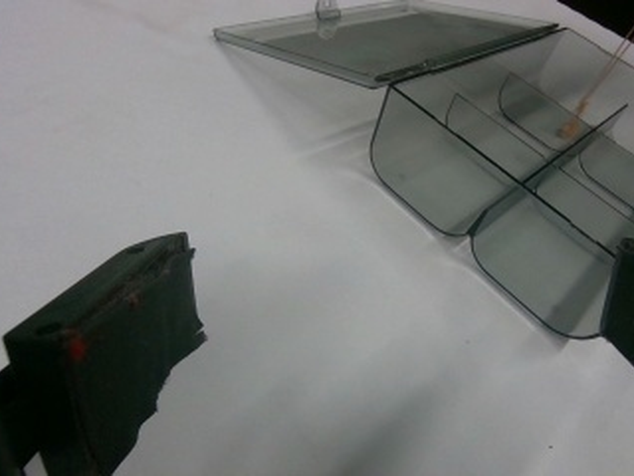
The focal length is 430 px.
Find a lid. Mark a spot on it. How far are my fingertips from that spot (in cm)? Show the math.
Where the fingertips would meet: pixel (395, 266), depth ≈ 11.4 cm
Lid: pixel (403, 32), depth ≈ 30.9 cm
Forward = object depth - fingertip depth = 30.9 - 11.4 = 19.5 cm
Right of the fingertips ≈ 2.2 cm
Down from the fingertips ≈ -15.6 cm
Total distance = √(forward² + right² + down²) = √(19.5² + 2.2² + (-15.6)²) = 25.1 cm
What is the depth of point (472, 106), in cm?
25.2
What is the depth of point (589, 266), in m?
0.15
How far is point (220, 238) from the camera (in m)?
0.16
